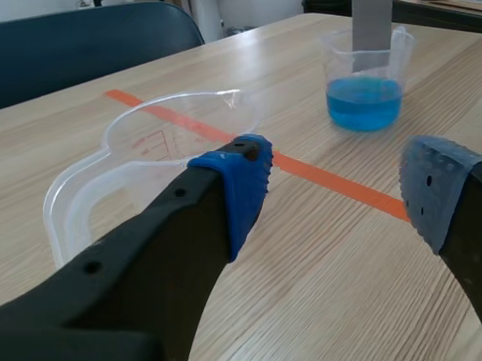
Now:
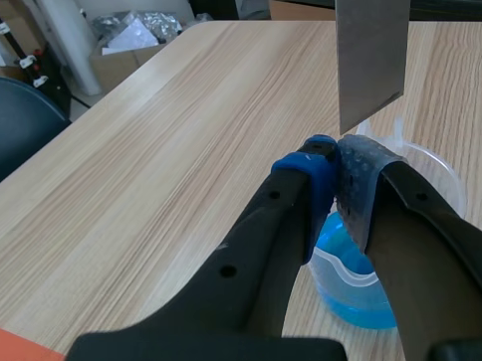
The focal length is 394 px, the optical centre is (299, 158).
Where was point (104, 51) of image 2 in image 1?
hidden
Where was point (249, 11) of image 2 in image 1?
hidden
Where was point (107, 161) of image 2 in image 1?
[221, 61]
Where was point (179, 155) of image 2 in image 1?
[266, 65]
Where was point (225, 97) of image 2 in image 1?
[307, 47]
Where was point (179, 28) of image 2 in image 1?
hidden
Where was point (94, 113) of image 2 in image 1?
[220, 42]
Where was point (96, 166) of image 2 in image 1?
[214, 62]
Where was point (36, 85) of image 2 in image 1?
hidden
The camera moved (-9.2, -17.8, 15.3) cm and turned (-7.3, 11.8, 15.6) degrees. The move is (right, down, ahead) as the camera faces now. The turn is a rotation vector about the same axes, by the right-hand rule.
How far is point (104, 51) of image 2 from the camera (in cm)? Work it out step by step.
Same point in image 1: hidden, so can't triangulate
Depth by eye ≈ 198.8 cm
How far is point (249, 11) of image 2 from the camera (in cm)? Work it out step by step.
Same point in image 1: hidden, so can't triangulate
Depth by eye ≈ 254.3 cm
